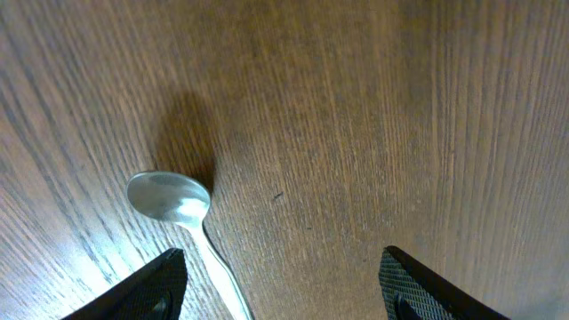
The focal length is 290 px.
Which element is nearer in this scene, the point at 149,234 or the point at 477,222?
the point at 149,234

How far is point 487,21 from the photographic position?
114mm

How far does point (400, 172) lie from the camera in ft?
0.45

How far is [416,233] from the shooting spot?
0.15 meters

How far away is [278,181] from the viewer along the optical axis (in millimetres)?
126

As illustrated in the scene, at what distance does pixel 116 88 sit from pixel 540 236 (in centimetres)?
24.2

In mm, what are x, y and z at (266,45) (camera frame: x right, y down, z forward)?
(-7, -41, 102)

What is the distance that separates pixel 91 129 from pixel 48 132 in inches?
0.55

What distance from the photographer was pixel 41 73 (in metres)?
0.09

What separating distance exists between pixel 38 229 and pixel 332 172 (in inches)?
4.84

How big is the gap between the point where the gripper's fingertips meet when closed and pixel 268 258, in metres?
0.05

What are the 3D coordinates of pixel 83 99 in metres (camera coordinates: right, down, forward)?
(-0.069, -0.021, 0.098)

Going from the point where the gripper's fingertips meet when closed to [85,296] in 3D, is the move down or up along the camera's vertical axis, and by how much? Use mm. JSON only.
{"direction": "down", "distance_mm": 29}

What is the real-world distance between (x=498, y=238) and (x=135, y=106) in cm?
20.4

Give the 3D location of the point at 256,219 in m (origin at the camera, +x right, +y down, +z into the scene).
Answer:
(-0.013, 0.027, 0.132)

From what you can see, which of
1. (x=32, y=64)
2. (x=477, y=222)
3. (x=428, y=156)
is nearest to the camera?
(x=32, y=64)

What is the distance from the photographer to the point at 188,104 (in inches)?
4.16

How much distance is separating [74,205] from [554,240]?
26.6cm

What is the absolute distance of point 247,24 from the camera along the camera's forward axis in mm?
99

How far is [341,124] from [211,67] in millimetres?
56

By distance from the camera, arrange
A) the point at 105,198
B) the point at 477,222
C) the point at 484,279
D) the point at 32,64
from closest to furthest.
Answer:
the point at 32,64, the point at 105,198, the point at 477,222, the point at 484,279

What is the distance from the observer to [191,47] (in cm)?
9.8

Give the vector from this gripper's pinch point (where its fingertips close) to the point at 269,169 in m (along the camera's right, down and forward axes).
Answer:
(-0.006, -0.030, 0.027)

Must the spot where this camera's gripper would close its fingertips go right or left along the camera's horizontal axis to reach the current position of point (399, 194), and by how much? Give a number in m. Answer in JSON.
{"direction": "right", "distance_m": 0.057}

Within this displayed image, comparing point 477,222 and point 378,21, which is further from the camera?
point 477,222

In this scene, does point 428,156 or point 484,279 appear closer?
point 428,156

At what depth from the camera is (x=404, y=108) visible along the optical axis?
123mm
